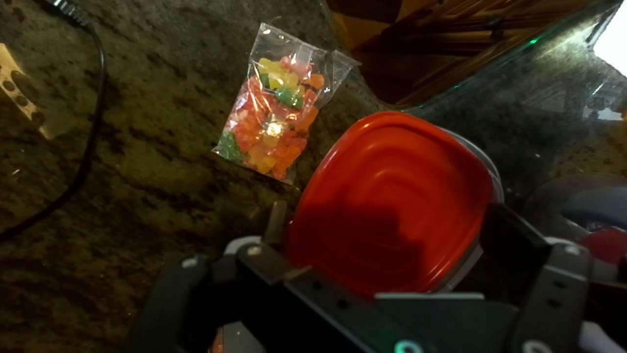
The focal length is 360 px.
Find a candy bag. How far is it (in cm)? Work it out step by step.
Pixel: (297, 71)
Endpoints: (260, 173), (309, 44)
Span in pixels = sqrt((309 - 260)^2 + (173 - 44)^2) = 138 px
Actual span ≈ 12.6 cm
Distance = focal length * actual span / span in pixels = 360 * 12.6 / 138 = 32.9 cm
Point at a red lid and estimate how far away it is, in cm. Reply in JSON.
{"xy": [386, 226], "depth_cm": 30.2}
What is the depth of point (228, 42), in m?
0.322
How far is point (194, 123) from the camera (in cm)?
34.1
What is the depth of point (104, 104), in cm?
32.4
